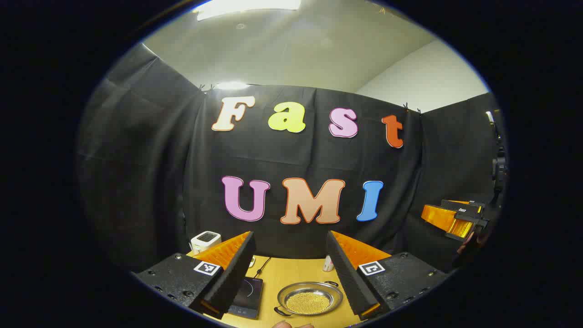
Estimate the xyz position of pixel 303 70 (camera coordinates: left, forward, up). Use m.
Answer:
(-0.158, 1.557, 1.457)

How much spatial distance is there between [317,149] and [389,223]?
0.726 m

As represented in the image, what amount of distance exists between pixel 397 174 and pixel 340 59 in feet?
5.308

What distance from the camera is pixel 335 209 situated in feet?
2.459

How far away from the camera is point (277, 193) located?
30.36 inches

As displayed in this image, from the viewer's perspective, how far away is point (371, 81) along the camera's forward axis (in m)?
1.443

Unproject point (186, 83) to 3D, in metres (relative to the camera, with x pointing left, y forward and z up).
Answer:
(0.737, 0.650, 0.658)

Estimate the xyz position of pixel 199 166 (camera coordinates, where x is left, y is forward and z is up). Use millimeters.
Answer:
(596, 803, -1)

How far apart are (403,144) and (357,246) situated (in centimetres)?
96.5

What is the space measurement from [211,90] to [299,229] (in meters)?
1.279

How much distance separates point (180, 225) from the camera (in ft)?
2.351

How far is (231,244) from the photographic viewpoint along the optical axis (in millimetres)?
111

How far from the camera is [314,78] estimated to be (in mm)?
1708

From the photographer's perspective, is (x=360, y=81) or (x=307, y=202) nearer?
(x=307, y=202)

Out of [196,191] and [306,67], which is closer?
[196,191]

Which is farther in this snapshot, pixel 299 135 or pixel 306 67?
pixel 306 67

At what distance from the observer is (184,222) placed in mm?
754

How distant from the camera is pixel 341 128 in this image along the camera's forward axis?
2.563 ft

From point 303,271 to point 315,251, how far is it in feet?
0.581

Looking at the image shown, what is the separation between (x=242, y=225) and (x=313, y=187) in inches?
19.73

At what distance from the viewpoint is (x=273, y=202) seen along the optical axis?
0.769 meters
